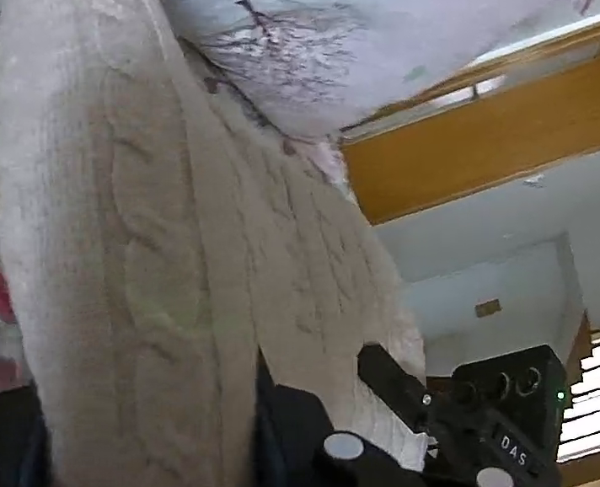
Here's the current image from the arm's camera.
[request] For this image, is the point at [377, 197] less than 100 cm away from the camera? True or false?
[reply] false
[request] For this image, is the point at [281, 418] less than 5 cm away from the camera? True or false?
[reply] false
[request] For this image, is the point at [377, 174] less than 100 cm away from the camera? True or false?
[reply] false
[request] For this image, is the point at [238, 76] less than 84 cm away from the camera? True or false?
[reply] true
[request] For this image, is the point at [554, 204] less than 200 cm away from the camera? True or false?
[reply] false
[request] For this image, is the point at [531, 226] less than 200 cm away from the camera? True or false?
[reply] false
